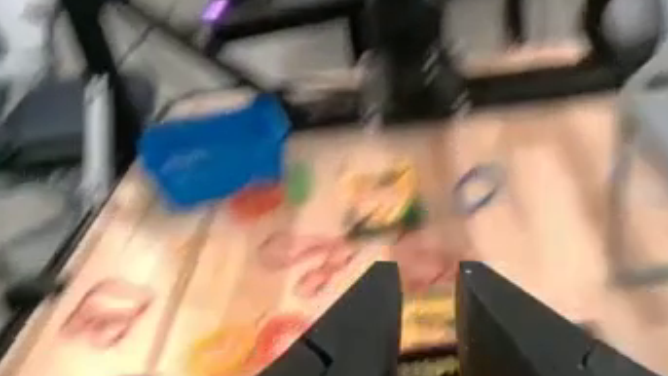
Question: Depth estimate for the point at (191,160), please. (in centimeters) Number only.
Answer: 64.7

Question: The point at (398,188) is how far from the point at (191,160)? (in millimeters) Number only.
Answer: 211

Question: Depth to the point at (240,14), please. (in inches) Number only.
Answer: 41.5

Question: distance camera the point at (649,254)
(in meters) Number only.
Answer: 0.488

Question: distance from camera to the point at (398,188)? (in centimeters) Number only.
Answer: 62.2

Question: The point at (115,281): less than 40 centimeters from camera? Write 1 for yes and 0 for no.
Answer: 0

